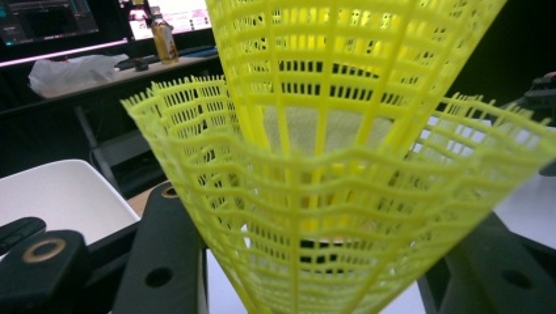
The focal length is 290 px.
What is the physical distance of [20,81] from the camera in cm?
146.5

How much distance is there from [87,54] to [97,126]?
36.4 centimetres

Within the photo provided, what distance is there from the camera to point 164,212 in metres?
0.08

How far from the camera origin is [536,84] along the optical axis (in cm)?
32.9

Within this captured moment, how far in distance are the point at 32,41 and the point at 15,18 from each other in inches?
3.64

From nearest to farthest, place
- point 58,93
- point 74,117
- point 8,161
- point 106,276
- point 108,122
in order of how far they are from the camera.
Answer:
point 106,276
point 58,93
point 8,161
point 74,117
point 108,122

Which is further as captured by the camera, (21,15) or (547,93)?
(21,15)

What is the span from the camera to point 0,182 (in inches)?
8.93

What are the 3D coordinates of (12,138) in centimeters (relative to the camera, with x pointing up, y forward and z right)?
(8.3, 121.5, -114.1)

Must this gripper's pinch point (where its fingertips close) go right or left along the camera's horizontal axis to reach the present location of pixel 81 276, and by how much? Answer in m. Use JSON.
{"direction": "left", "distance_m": 0.048}

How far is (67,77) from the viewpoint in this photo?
1.03 metres

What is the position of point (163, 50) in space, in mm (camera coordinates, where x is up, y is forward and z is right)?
(494, 1305, -528)

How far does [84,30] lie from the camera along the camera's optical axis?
1.38m

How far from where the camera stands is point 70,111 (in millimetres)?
1360

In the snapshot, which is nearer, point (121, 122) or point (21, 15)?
point (21, 15)

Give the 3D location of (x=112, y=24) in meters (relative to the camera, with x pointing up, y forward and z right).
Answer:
(0.684, 1.448, -0.850)

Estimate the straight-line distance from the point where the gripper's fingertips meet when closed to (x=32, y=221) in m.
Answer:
0.26

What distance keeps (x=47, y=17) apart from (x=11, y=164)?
67.6 cm

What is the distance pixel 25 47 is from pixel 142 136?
0.65 meters

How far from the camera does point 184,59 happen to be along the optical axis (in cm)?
137.2

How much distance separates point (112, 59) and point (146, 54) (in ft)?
1.55

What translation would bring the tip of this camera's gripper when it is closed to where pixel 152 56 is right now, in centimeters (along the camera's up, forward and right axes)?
(54.8, 144.8, -69.2)

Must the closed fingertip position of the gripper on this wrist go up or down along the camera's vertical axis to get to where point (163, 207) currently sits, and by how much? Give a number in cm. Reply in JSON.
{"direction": "down", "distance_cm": 1.9}

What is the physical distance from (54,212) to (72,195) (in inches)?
0.83

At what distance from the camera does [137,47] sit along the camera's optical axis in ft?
5.06

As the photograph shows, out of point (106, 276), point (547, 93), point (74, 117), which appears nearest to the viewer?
point (106, 276)

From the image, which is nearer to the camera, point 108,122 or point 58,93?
point 58,93
